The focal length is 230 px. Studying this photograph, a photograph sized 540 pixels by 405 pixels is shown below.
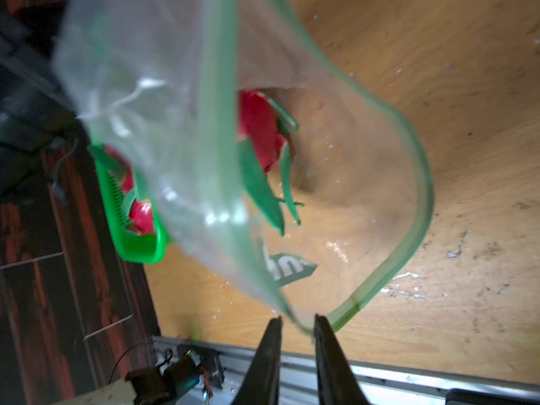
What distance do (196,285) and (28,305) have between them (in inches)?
18.67

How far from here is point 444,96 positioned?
16.2 centimetres

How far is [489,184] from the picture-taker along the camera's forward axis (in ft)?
0.49

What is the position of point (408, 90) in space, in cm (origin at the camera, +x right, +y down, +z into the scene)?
(11.6, -8.7, 17.8)

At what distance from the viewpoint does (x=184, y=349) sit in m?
0.57

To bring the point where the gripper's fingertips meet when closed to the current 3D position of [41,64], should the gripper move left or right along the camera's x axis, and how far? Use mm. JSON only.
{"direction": "left", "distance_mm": 170}

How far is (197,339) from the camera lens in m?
0.54

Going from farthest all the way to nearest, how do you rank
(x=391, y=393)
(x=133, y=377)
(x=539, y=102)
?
(x=133, y=377)
(x=391, y=393)
(x=539, y=102)

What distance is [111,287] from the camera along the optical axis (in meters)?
0.75

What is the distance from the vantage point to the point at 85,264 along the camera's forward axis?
0.73 meters

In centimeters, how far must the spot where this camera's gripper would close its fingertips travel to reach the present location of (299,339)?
25.0

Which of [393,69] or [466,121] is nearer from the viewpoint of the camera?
[466,121]

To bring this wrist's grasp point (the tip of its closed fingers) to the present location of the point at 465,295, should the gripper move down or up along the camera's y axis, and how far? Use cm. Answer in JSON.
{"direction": "down", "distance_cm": 2.1}

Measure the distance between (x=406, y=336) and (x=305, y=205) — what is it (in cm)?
16.0

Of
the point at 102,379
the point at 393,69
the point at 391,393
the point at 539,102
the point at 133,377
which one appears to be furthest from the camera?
the point at 102,379

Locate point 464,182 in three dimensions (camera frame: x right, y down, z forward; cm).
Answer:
(15.0, -1.4, 16.0)

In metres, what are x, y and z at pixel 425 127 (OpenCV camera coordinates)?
(0.127, -0.058, 0.173)

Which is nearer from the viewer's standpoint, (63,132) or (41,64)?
(41,64)

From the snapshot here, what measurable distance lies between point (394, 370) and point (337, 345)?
21.4 cm

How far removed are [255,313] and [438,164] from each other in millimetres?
321

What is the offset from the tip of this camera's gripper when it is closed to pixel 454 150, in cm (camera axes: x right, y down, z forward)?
(13.3, -8.8, 6.7)

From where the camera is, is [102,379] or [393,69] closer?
[393,69]

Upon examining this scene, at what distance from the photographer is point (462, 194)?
0.16 metres

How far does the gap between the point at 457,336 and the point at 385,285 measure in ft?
0.21

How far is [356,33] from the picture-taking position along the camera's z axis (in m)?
0.20

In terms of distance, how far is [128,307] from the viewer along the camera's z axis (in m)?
0.76

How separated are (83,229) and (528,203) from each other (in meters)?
0.96
